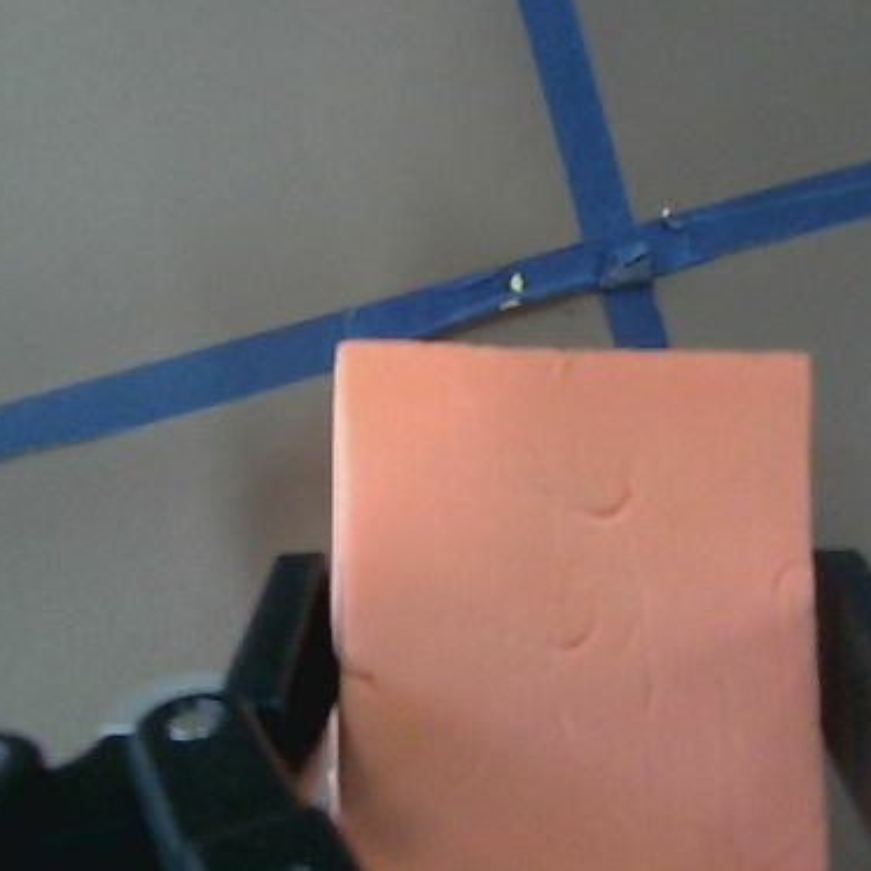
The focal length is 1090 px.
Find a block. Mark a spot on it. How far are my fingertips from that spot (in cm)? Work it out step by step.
Where the fingertips would meet: pixel (569, 608), depth ≈ 15.9 cm
Block: pixel (573, 568), depth ≈ 13.6 cm
Ahead = object depth - fingertip depth = 13.6 - 15.9 = -2.3 cm
Right of the fingertips ≈ -0.1 cm
Down from the fingertips ≈ -1.1 cm
Distance = sqrt(ahead^2 + right^2 + down^2) = sqrt((-2.3)^2 + (-0.1)^2 + (-1.1)^2) = 2.6 cm
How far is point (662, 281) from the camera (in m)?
0.20
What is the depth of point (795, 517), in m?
0.14
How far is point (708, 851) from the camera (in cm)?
13.3
